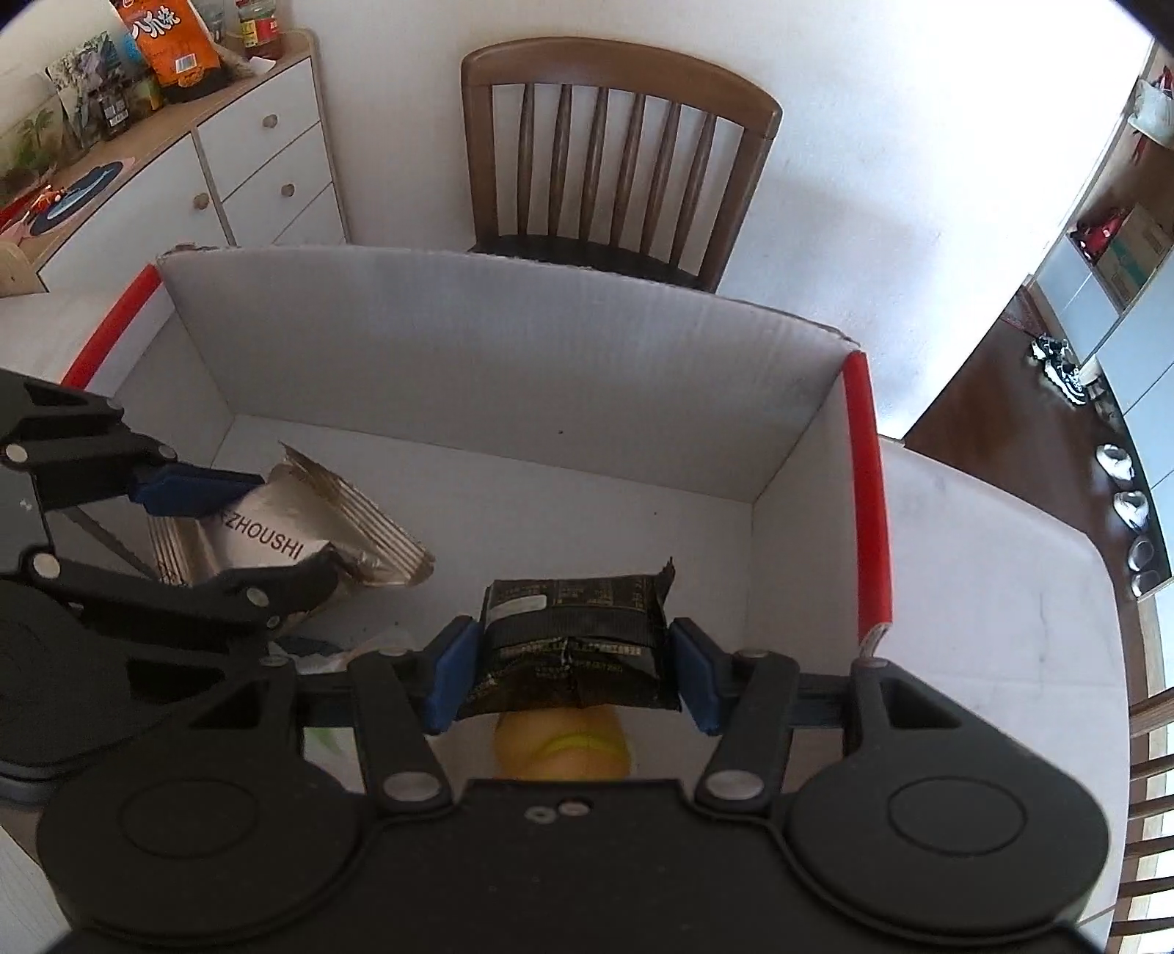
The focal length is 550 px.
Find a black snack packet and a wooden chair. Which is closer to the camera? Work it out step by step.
Black snack packet: at (573, 624), depth ≈ 13.5 cm
Wooden chair: at (625, 157), depth ≈ 72.3 cm
Depths: 13.5 < 72.3
Answer: black snack packet
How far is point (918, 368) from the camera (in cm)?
96.2
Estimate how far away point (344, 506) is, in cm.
18.8
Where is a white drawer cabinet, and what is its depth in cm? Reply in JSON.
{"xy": [257, 162], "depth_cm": 59.9}
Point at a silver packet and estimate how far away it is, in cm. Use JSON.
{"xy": [265, 544], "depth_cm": 16.5}
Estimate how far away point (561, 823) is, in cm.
5.2
